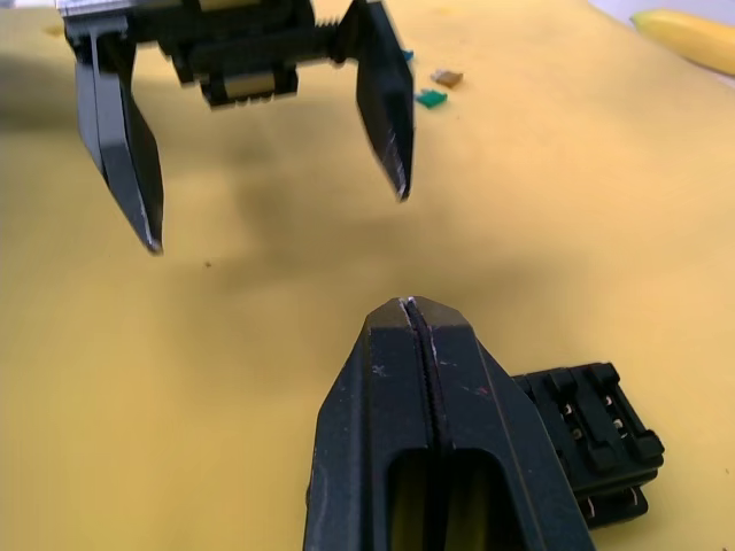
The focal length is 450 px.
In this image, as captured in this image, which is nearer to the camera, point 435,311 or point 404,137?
point 435,311

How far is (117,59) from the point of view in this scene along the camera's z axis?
0.475 feet

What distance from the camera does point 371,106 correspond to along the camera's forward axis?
166 millimetres

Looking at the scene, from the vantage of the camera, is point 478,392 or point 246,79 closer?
point 478,392

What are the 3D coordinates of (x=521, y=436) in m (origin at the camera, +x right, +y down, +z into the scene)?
(0.021, 0.023, 0.061)

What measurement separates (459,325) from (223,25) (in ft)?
0.47

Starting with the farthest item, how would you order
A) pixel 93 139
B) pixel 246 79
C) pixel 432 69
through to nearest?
pixel 432 69, pixel 246 79, pixel 93 139

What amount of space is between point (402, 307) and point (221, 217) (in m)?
0.13

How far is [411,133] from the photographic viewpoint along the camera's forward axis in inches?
5.96

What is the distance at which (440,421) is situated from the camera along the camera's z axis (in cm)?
6.0

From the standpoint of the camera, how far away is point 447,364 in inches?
2.69

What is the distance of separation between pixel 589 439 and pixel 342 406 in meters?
0.10

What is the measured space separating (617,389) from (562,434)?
2.5cm

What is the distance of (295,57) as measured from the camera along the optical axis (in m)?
0.17

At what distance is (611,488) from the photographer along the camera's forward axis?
127mm

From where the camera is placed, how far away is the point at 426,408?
0.204 feet

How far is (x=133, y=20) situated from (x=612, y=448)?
201mm

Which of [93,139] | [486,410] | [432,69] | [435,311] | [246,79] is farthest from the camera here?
[432,69]

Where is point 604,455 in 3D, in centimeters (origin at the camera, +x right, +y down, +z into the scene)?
(6.6, 5.2, 12.6)

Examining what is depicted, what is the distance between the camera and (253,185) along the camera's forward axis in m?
0.21

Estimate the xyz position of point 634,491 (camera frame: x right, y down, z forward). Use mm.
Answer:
(78, 65, 131)

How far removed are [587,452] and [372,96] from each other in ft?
0.45
